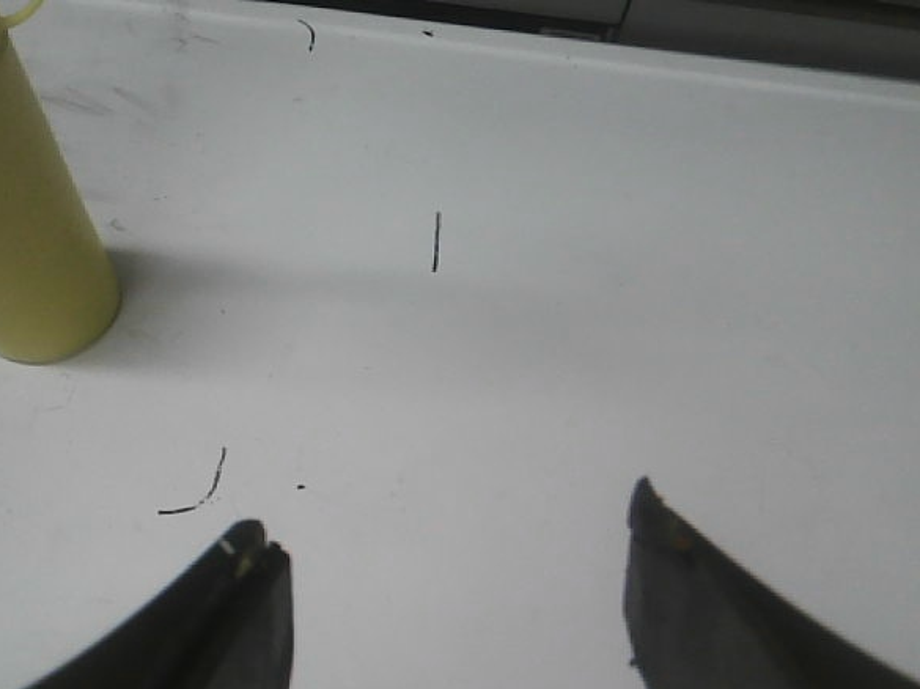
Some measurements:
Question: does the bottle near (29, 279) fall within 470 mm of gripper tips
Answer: Yes

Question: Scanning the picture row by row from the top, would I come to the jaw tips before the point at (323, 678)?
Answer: Yes

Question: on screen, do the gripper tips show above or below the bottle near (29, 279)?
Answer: Below

